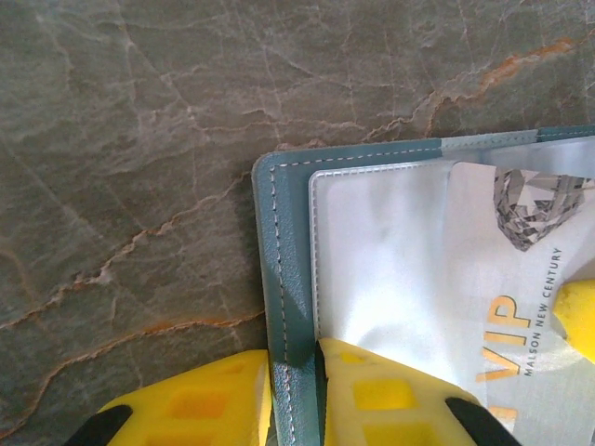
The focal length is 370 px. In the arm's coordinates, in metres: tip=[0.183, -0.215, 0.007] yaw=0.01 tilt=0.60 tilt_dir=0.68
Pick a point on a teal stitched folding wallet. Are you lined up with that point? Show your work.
Teal stitched folding wallet: pixel (279, 279)
Going straight down, the gripper lands at: (297, 359)
Offset right in the picture ≈ -0.006 m
Offset up in the picture ≈ 0.022 m
Picture right, in the arm's axes = (cos(yaw), sin(yaw)) = (cos(0.01), sin(0.01)) = (1.000, 0.010)
Picture up, in the arm's axes = (-sin(yaw), cos(yaw)) = (-0.010, 1.000)
Move = offset right × picture right + offset up × picture up = -0.006 × (1.000, 0.010) + 0.022 × (-0.010, 1.000) = (-0.006, 0.022) m
New position = tip + move = (0.183, -0.215) + (-0.006, 0.022) = (0.177, -0.193) m
Length of the move = √((-0.006)² + 0.022²) = 0.023 m
Lined up (within 0.02 m)? 0.023 ≥ 0.02, so no
